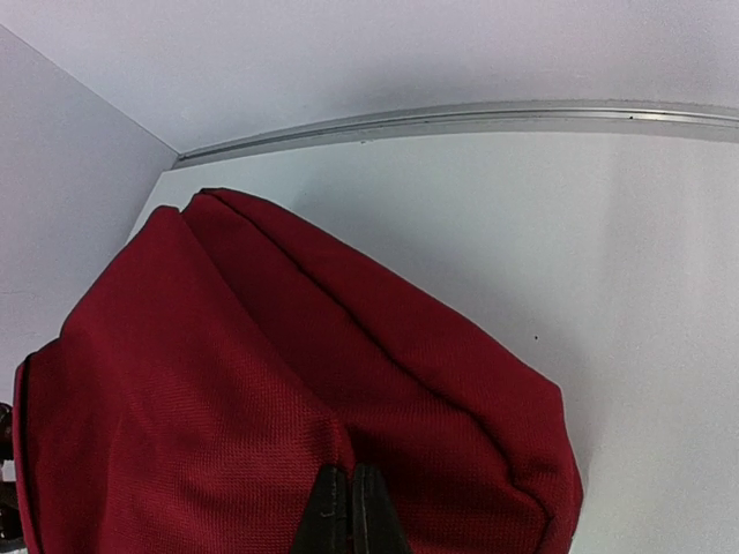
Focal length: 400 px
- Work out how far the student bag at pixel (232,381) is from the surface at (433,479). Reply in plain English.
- Somewhere around 3 inches.
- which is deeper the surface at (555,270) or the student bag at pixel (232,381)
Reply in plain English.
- I'd go with the surface at (555,270).
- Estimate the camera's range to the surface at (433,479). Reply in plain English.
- About 4 inches.
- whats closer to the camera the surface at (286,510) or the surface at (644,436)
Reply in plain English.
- Pretty sure it's the surface at (286,510).
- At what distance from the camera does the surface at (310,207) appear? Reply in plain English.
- Depth: 14 inches.
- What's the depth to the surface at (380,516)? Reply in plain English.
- The depth is 3 inches.
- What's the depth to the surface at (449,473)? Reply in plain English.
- About 4 inches.
